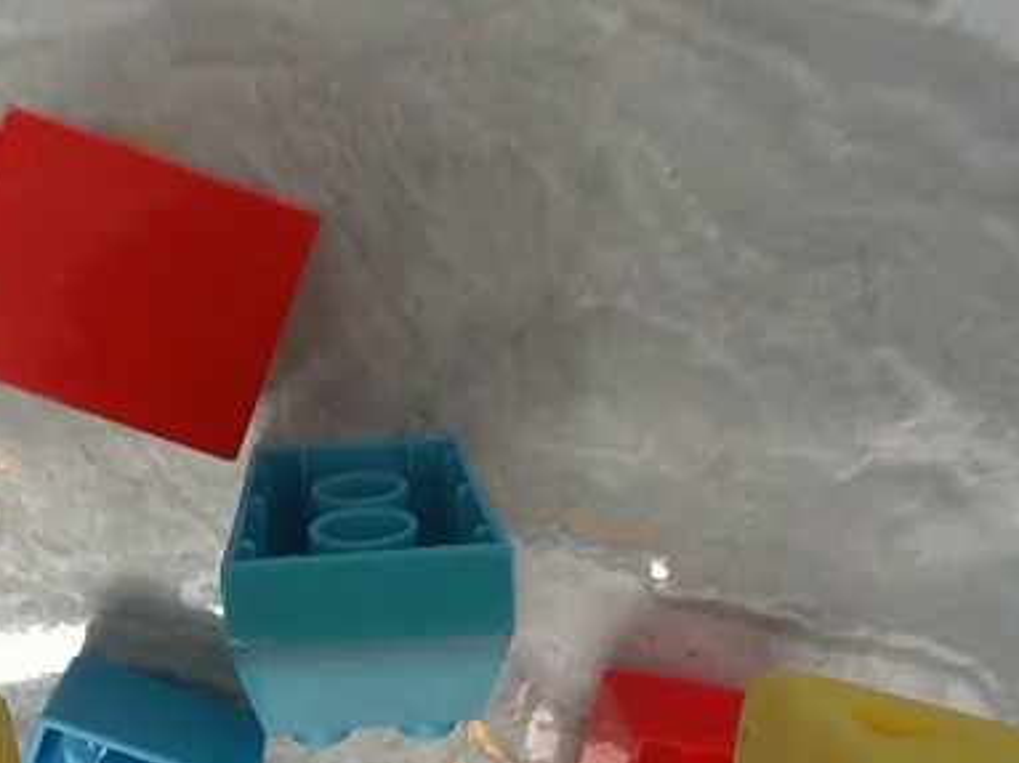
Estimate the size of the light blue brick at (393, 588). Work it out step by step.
Physical size ~ 3.2 cm
Edge pixels: (221, 600), (513, 581)
Size in the image = sqrt((513 - 221)**2 + (600 - 581)**2) = 293 px
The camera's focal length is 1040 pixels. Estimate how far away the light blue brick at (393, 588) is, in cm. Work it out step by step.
Distance = focal length * physical size / size in the image = 1040 * 3.2 / 293 = 11.4 cm
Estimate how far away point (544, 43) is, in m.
0.15
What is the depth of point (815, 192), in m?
0.15
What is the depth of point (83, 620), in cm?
16.1
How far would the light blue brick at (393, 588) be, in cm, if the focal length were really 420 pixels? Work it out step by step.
Distance = focal length * physical size / size in the image = 420 * 3.2 / 293 = 4.6 cm
